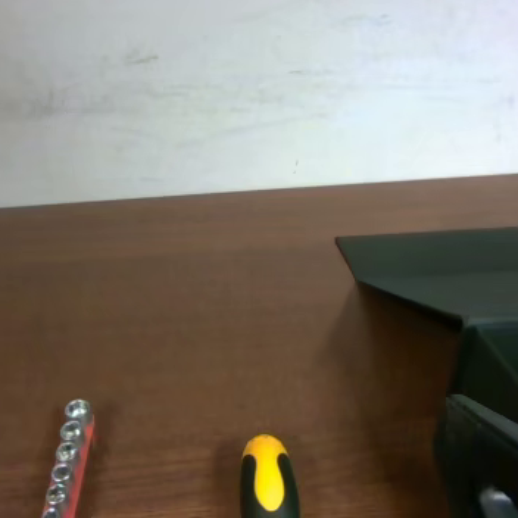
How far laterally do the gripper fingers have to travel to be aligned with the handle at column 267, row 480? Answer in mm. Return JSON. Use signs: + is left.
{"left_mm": -28}
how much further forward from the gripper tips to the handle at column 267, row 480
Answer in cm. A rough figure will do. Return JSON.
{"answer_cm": 9}
